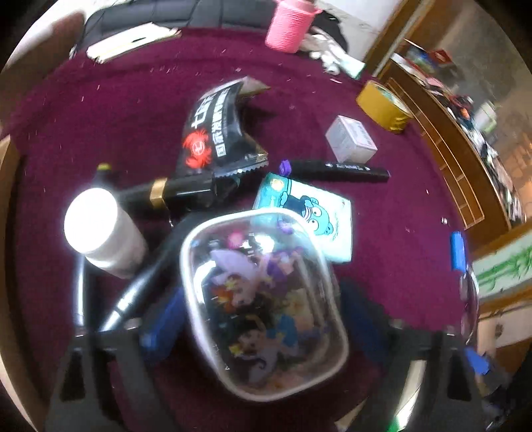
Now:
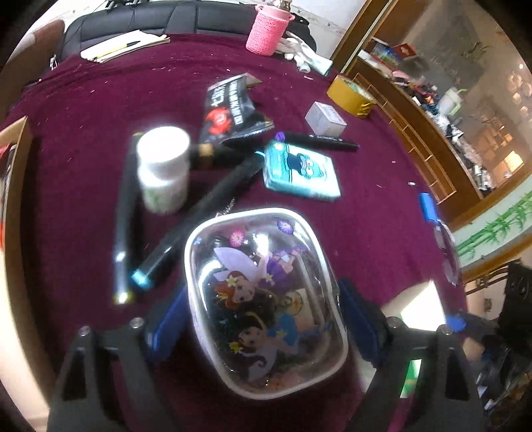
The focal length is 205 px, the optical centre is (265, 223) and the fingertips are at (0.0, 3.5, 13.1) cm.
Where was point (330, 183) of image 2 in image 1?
[340, 242]
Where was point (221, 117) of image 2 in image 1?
[199, 146]
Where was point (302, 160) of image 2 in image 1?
[306, 207]
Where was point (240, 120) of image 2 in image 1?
[223, 150]
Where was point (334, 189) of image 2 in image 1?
[345, 251]
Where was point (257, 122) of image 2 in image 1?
[246, 154]
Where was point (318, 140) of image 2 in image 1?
[337, 170]
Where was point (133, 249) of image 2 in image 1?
[92, 305]
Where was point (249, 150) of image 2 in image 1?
[234, 192]
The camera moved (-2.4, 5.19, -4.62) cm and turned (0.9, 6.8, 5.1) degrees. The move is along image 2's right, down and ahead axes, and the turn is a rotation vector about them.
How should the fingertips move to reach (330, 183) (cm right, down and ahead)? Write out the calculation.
Same point in image 1: (340, 242)
Lens distortion: small
Corrected for the turn = (340, 242) rotated by (-0.9, -6.8, -5.1) degrees = (315, 239)
Shift in y = 239 − 183 = 56 px
Pixels from centre = 239 − 223 = 16 px
Depth = (focal length × move down − pixels from centre × move ahead) / shift = (205 × 5.19 − 16 × (-4.62)) / 56 = (1063.95 − (-73.92)) / 56 = 1137.87 / 56 = 20.3 cm
Right of the camera ≈ 6.8 cm
Down from the camera ≈ -4.2 cm
From the fingertips = (right, down, depth) − fingertips = (6.8, -4.2, 20.3) − (0.0, 3.5, 13.1) = (6.8, -7.7, 7.2) cm
If I closed now, would that point be between the fingertips? no
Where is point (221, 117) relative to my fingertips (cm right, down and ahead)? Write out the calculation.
Same point in image 1: (199, 146)
Lens distortion: significant, but it mostly cancels in the depth
Corrected for the turn = (199, 146) rotated by (-0.9, -6.8, -5.1) degrees = (165, 154)
Shift in x = 165 − 221 = -56 px
Pixels from centre = 165 − 265 = -100 px
Depth = (focal length × move right − pixels from centre × move ahead) / shift = (205 × (-2.4) − (-100) × (-4.62)) / (-56) = (-492 − 462) / (-56) = -954 / (-56) = 17.0 cm
Right of the camera ≈ -4.1 cm
Down from the camera ≈ -9.9 cm
From the fingertips = (right, down, depth) − fingertips = (-4.1, -9.9, 17.0) − (0.0, 3.5, 13.1) = (-4.1, -13.4, 3.9) cm
If I closed now, would that point be between the fingertips? no
